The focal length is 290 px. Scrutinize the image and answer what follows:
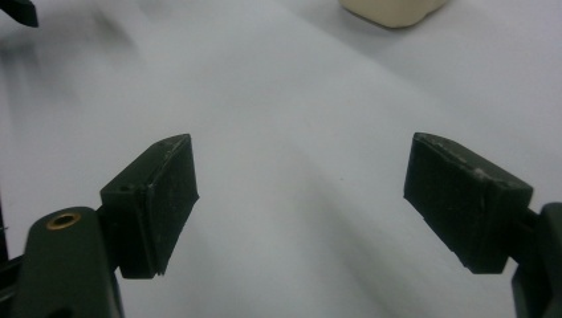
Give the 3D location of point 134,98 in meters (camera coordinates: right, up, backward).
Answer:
(-0.124, 0.051, -0.244)

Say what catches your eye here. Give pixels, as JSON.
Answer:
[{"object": "cream cup", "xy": [390, 12]}]

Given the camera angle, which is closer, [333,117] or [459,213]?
[459,213]

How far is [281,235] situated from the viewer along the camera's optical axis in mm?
154

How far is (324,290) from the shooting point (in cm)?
13.5

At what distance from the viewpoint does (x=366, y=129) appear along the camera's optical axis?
0.593 feet

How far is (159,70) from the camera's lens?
0.26 meters

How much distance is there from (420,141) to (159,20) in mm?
315

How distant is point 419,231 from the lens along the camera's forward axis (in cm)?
14.1

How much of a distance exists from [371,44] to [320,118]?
0.272 feet

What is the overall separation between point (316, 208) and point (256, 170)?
45mm

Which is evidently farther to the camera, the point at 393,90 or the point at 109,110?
the point at 109,110

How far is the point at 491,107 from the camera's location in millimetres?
172

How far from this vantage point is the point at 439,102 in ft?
0.59

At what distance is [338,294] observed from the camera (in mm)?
132

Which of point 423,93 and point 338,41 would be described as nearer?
point 423,93

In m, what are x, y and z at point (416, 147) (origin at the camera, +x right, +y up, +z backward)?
(0.044, 0.004, -0.092)

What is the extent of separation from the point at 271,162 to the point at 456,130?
0.11m
